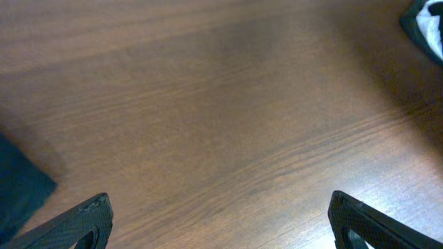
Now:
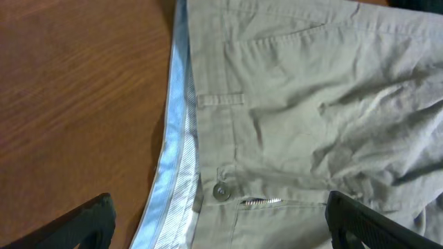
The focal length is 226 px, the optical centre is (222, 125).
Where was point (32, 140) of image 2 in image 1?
[201, 88]
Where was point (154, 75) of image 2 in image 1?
[268, 73]
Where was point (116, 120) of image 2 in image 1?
[244, 91]
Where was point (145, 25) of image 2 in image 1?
[268, 45]
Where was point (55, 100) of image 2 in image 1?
[216, 72]
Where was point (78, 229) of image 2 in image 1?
on the gripper
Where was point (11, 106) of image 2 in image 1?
[196, 69]
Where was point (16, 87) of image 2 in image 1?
[200, 60]
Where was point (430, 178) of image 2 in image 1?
out of view
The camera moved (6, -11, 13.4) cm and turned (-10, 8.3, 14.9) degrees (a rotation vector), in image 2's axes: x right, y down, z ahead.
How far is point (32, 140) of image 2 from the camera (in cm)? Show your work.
Same point in image 1: (201, 88)
Lens distortion: small
With the camera's turn undone = (201, 88) rotated by (10, -8.3, -14.9) degrees = (151, 56)
Disparity in x = 151 − 32 = 119 px
Pixels from centre = 151 − 222 = -71 px
Depth = (focal length × move right − pixels from centre × move ahead) / disparity = (226 × 6 − (-71) × 13.4) / 119 = (1356 − (-951.4)) / 119 = 2307.4 / 119 = 19.4 cm
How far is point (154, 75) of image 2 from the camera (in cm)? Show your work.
Same point in image 1: (268, 73)
Lens distortion: small
With the camera's turn undone = (268, 73) rotated by (10, -8.3, -14.9) degrees = (216, 24)
Disparity in x = 216 − 154 = 62 px
Pixels from centre = 216 − 222 = -6 px
Depth = (focal length × move right − pixels from centre × move ahead) / disparity = (226 × 6 − (-6) × 13.4) / 62 = (1356 − (-80.4)) / 62 = 1436.4 / 62 = 23.2 cm
